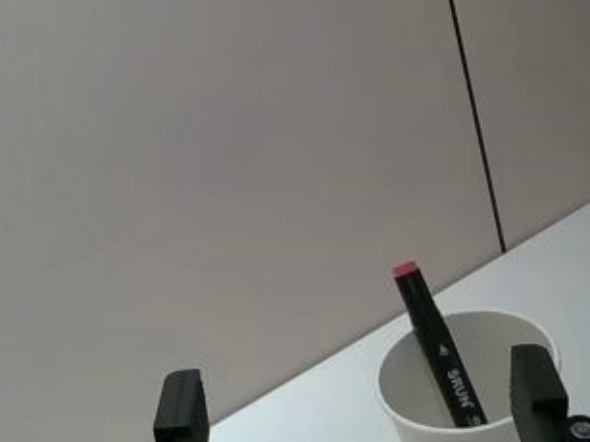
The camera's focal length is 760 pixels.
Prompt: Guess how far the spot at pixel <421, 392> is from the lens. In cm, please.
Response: The depth is 38.3 centimetres.

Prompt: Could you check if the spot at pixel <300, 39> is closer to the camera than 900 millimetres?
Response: yes

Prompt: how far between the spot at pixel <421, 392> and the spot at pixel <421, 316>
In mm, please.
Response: 39 millimetres

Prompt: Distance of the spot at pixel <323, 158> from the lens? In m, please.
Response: Looks like 0.539 metres.

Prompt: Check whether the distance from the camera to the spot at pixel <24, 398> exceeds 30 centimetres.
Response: yes

